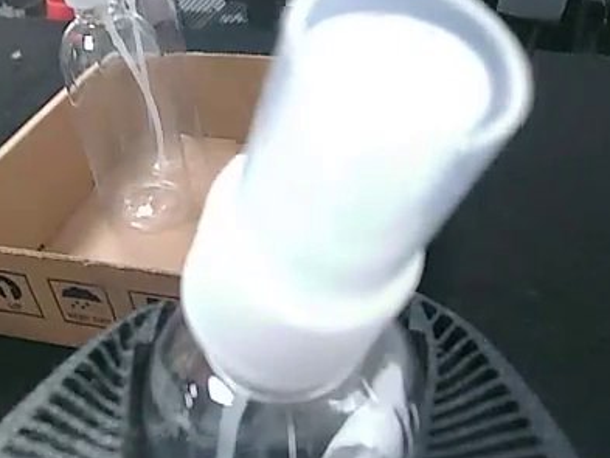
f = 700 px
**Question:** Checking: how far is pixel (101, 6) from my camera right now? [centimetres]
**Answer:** roughly 25.9 cm

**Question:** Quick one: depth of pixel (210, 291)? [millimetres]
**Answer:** roughly 91 mm

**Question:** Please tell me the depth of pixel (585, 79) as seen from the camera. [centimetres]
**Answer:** roughly 35.3 cm

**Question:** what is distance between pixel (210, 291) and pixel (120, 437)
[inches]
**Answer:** roughly 0.9 in

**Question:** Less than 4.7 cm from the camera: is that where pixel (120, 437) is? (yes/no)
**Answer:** no

